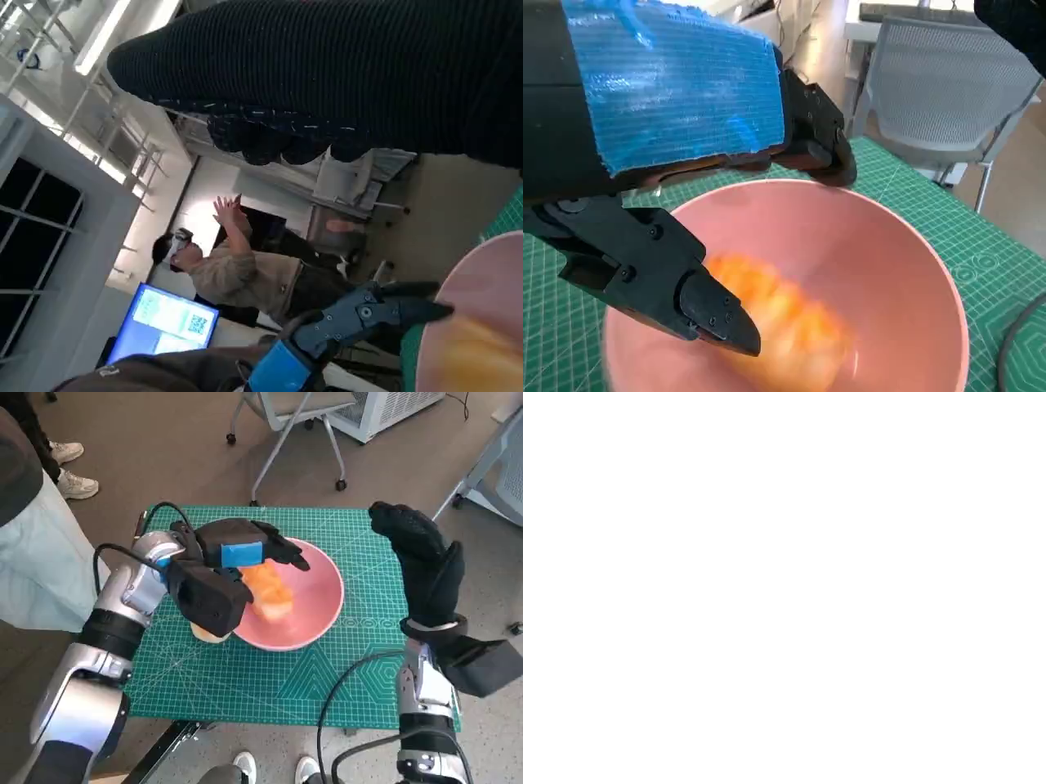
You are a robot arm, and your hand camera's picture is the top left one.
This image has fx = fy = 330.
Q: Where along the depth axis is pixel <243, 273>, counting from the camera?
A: 1.258 m.
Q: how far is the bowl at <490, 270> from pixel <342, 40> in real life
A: My estimate is 0.269 m.
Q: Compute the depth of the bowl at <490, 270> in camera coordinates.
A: The bowl at <490, 270> sits about 0.264 m away.
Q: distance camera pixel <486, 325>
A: 0.276 m from the camera.
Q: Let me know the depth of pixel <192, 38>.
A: 0.086 m, roughly.
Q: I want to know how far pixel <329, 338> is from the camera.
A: The camera is 0.269 m from pixel <329, 338>.
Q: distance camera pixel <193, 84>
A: Somewhere near 0.088 m.
